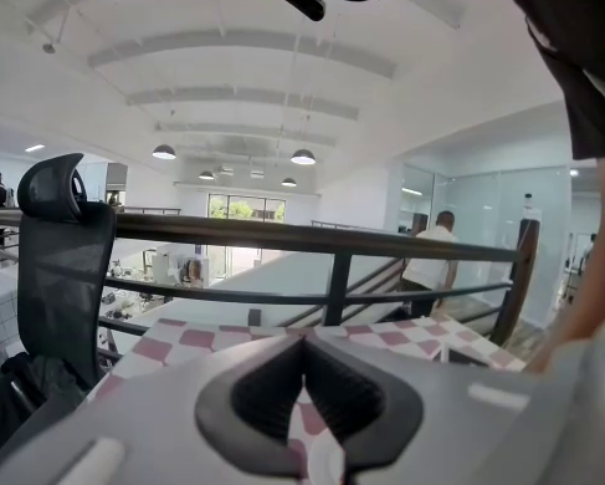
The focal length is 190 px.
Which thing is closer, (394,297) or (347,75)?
(394,297)

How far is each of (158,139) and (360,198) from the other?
18.284ft

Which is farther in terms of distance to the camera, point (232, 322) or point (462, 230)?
point (462, 230)

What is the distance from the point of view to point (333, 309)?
0.594m

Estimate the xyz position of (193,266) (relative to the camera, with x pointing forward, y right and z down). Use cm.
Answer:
(571.7, -365.2, 81.8)

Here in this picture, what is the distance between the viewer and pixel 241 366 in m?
0.062

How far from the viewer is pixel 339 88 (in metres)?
2.920

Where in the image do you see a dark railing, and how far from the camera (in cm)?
[331,240], 54.5 cm

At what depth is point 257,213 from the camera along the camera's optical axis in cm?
565.7

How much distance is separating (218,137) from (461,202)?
6.153 metres

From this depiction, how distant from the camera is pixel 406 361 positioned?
0.205ft

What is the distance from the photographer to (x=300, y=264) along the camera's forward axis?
1993 millimetres

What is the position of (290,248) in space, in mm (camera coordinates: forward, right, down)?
(532, -35, 16)

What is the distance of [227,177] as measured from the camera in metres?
5.419

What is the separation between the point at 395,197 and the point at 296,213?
10.605 feet

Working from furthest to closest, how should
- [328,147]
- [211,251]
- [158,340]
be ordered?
[211,251]
[328,147]
[158,340]

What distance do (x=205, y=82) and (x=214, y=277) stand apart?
538.0cm

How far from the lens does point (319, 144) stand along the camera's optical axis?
187.32 inches
